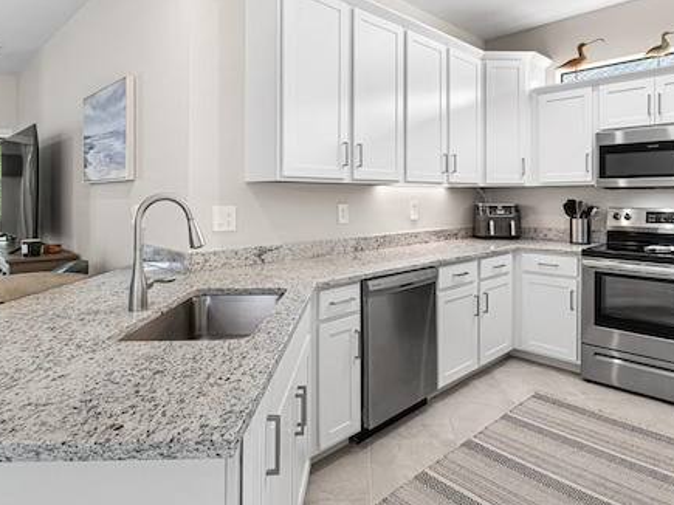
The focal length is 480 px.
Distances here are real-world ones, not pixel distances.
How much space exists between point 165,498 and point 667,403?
10.3 feet

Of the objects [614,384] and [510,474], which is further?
[614,384]

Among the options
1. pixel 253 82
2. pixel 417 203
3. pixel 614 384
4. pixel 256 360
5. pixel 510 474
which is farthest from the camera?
pixel 417 203

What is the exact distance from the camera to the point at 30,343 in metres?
1.29

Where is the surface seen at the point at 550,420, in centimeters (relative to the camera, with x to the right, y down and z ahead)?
(123, 96, 269)

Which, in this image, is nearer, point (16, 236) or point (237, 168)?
point (237, 168)

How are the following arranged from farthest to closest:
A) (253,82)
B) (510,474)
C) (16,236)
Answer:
(16,236), (253,82), (510,474)

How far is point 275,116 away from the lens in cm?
248

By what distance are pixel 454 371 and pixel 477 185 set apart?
1543 mm

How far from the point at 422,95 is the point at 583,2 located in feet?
5.42

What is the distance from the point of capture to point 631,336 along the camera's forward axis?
117 inches

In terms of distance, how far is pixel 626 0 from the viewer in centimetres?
347

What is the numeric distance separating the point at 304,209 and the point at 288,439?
1706 millimetres

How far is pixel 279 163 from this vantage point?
2.46 m

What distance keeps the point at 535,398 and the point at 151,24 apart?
3247 millimetres

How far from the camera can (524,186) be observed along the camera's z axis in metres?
4.03

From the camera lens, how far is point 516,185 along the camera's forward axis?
12.7ft

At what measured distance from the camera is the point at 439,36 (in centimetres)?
324

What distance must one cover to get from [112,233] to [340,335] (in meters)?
2.03

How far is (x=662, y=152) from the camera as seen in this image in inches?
120

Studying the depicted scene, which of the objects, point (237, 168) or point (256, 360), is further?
point (237, 168)

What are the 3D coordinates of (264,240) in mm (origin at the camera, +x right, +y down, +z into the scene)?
(-414, -72, 2807)

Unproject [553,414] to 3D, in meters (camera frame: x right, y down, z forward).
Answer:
(1.28, 0.95, 2.77)
